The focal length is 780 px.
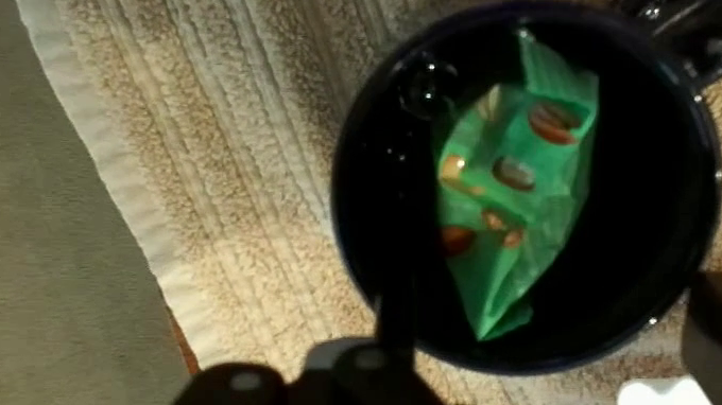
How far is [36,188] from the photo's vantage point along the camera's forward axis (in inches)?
43.92

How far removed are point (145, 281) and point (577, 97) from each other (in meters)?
1.048

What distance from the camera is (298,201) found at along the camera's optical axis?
0.270 m

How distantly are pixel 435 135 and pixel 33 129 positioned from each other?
1023mm

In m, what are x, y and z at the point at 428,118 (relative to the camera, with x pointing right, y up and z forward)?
(0.015, 0.019, 0.175)

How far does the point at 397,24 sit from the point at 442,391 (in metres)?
0.132

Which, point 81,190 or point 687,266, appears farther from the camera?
point 81,190

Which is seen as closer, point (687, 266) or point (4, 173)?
point (687, 266)

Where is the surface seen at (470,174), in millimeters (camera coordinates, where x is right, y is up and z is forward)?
(26, 6, 179)

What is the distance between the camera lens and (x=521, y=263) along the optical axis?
0.591 feet

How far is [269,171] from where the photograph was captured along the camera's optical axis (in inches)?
10.54

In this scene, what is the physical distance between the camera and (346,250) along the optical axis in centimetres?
17.1

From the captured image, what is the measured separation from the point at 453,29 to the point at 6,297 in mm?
1169

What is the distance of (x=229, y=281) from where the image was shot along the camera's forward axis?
282 mm

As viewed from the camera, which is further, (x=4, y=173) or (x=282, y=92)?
(x=4, y=173)

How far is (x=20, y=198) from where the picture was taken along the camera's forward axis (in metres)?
1.124

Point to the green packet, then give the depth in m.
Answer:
(512,187), 0.177 m

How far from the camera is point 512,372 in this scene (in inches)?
6.82
